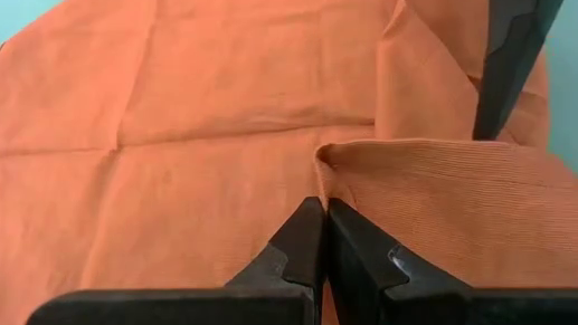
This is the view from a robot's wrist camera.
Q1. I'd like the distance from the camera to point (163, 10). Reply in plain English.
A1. Roughly 24.5 cm.

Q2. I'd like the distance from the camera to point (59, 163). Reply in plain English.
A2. Roughly 22.1 cm.

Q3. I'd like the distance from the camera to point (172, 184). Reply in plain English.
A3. Roughly 19.6 cm.

